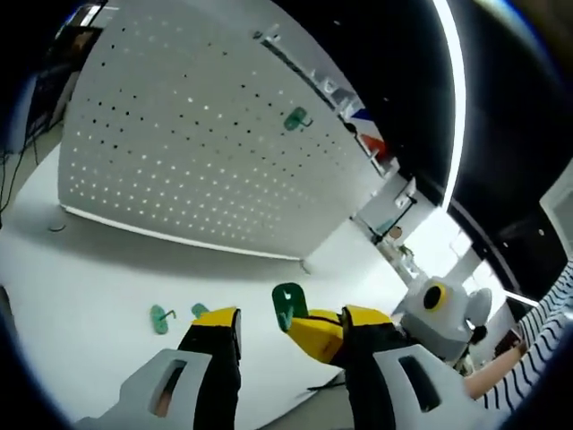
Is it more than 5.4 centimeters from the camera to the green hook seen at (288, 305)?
yes
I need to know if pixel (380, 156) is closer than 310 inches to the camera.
yes
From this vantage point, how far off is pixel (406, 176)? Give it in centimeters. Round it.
460 centimeters
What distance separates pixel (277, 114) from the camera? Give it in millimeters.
262 millimeters
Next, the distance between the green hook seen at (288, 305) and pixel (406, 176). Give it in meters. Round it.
5.75 meters
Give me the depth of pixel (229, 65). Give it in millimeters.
179 millimeters
